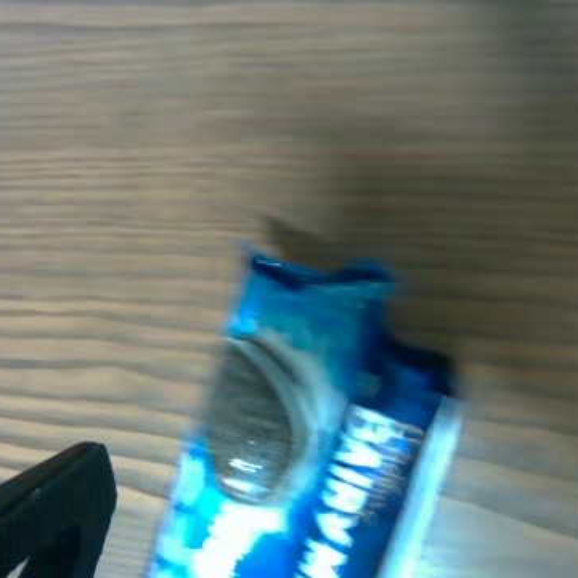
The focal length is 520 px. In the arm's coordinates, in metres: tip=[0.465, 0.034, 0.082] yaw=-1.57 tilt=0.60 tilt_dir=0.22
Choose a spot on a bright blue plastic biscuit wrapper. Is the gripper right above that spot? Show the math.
Bright blue plastic biscuit wrapper: at (320, 447)
Where the gripper would land: (374, 429)
Error right in the picture ≈ -0.015 m
Error up in the picture ≈ -0.004 m
Picture right, in the arm's axes = (cos(yaw), sin(yaw)) = (cos(-1.57), sin(-1.57)) = (0.001, -1.000)
Picture up, in the arm's axes = (-sin(yaw), cos(yaw)) = (1.000, 0.001)
Move = error right × picture right + error up × picture up = -0.015 × (0.001, -1.000) + (-0.004) × (1.000, 0.001) = (-0.004, 0.015) m
New position = tip + move = (0.465, 0.034) + (-0.004, 0.015) = (0.461, 0.049) m
Length of the move = √((-0.004)² + 0.015²) = 0.016 m
Lined up (within 0.02 m)? 0.016 < 0.02, so yes
